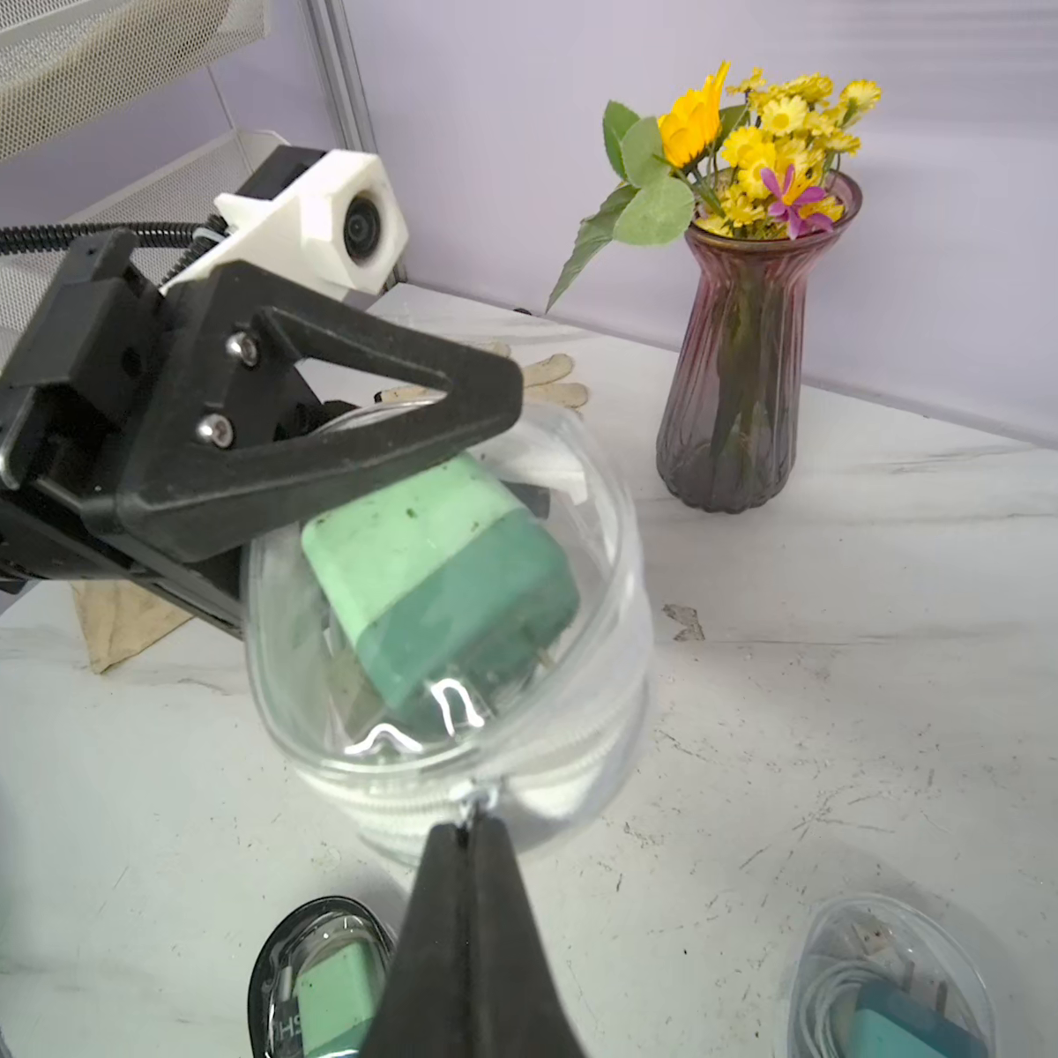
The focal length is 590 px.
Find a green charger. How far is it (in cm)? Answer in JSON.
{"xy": [439, 563], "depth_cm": 11.0}
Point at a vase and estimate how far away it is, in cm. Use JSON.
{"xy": [727, 428], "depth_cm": 43.2}
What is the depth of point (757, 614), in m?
0.42
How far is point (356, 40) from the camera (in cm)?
66.0
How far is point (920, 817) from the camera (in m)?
0.33
